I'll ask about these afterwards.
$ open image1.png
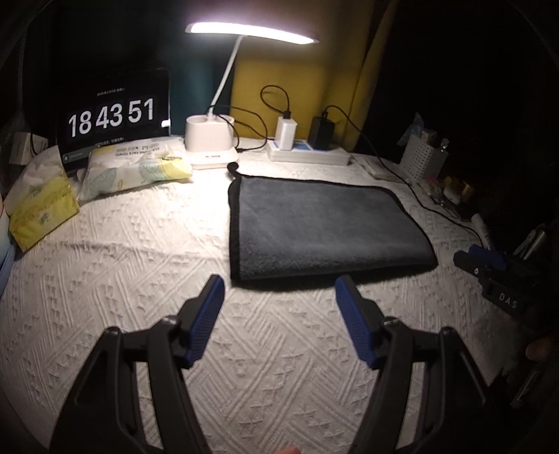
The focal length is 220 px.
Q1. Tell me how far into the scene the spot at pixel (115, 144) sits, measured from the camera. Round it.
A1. Approximately 29 cm.

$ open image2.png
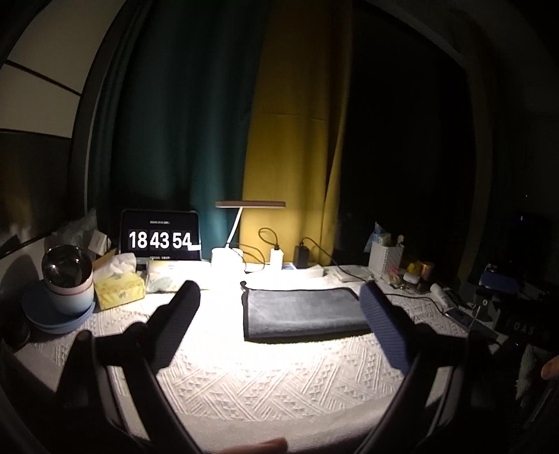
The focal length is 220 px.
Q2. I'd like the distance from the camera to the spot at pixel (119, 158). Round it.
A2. I'd estimate 52 cm.

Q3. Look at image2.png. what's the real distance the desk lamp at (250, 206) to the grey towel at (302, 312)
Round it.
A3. Close to 27 cm.

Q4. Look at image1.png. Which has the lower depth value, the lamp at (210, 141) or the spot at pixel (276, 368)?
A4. The spot at pixel (276, 368) is closer to the camera.

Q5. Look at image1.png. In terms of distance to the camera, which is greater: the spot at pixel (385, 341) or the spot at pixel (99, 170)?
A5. The spot at pixel (99, 170), I'd say.

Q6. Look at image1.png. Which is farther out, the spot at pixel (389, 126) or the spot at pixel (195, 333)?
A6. The more distant is the spot at pixel (389, 126).

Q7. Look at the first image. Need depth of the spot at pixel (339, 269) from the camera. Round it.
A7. Around 22 cm.

